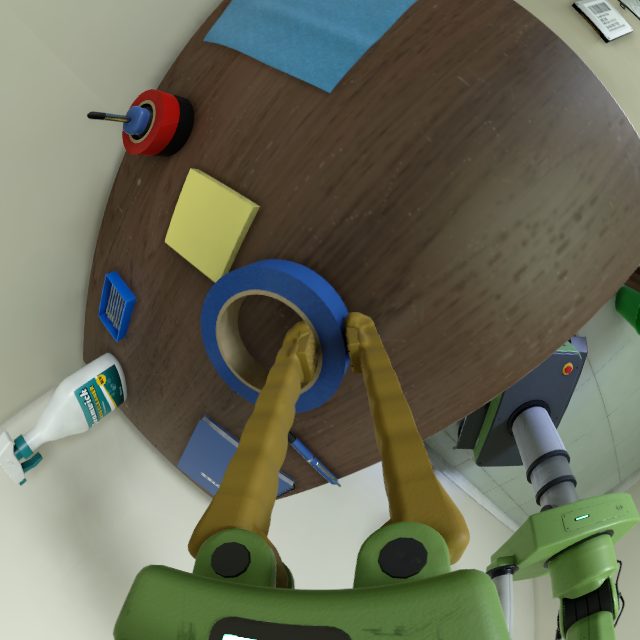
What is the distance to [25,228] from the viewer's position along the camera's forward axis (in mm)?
165

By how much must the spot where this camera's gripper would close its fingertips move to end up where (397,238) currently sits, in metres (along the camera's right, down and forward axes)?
(0.046, -0.067, 0.005)

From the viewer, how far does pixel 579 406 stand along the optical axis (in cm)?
91.7

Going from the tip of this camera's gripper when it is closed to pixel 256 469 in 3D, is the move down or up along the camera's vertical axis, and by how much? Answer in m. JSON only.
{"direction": "down", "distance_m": 0.032}

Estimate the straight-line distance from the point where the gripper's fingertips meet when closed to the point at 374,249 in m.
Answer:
0.069

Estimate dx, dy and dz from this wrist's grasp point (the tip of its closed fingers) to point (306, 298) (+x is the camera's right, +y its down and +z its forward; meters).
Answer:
(-0.015, -0.023, -0.014)

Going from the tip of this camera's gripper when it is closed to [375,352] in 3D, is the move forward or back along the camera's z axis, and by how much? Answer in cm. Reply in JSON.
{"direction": "back", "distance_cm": 4.9}

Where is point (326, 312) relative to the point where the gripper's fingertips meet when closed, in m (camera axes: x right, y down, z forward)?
(-0.003, -0.015, -0.015)

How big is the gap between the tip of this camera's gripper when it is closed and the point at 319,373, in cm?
2.5

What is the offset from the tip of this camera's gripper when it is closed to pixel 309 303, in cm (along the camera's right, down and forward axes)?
(-1.3, -2.0, -1.4)

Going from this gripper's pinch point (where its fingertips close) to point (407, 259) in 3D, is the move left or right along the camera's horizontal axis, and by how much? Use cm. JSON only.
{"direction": "right", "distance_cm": 5.4}

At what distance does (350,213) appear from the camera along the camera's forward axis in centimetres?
18.1

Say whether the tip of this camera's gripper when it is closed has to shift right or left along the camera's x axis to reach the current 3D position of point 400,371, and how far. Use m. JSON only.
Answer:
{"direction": "right", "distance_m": 0.059}

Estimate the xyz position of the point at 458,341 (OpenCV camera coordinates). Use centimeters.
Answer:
(10.6, 1.6, 19.1)

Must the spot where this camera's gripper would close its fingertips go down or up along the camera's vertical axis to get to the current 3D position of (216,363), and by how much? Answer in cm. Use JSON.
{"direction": "down", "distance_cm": 2.4}

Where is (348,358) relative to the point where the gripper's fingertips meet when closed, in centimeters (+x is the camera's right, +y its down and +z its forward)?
(1.1, 1.4, 0.3)

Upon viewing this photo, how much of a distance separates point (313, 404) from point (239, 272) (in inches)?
4.07

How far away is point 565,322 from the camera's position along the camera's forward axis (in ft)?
0.509

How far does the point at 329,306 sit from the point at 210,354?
10.7 cm
